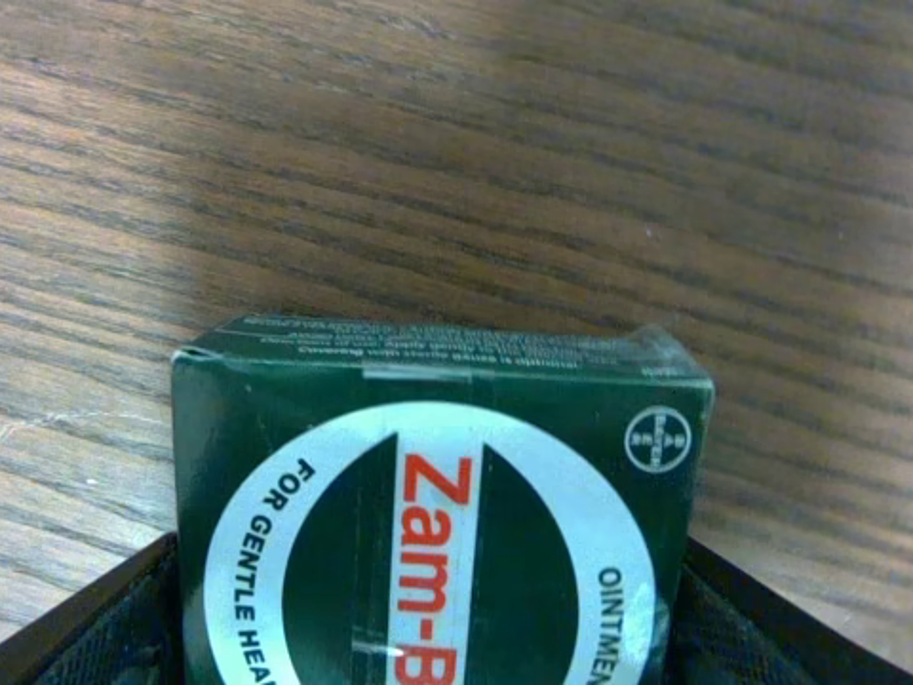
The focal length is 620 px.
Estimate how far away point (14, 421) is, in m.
0.104
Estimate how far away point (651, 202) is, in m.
0.090
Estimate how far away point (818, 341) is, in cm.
9.2
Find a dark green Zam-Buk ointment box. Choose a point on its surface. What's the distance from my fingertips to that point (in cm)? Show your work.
Where the fingertips would meet: pixel (402, 562), depth ≈ 9.5 cm
Dark green Zam-Buk ointment box: pixel (434, 472), depth ≈ 6.9 cm
Ahead = object depth - fingertip depth = 6.9 - 9.5 = -2.6 cm
Right of the fingertips ≈ 0.4 cm
Down from the fingertips ≈ -1.9 cm
Total distance = √(ahead² + right² + down²) = √((-2.6)² + 0.4² + (-1.9)²) = 3.2 cm
